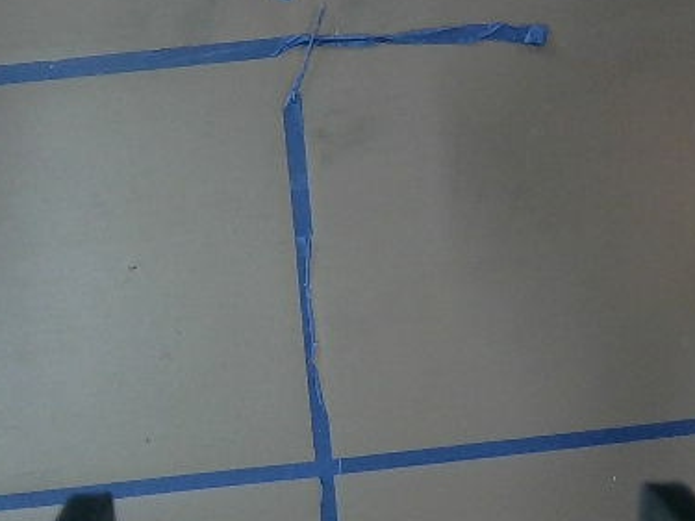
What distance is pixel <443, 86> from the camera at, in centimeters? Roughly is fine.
44 cm, roughly.

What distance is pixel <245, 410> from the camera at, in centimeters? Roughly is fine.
48 cm, roughly.

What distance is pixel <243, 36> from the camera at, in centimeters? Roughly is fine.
43 cm, roughly.

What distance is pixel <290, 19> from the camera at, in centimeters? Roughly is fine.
43 cm, roughly.

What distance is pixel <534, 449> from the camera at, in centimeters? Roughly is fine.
50 cm, roughly.

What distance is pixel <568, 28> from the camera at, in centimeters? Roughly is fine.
44 cm, roughly.

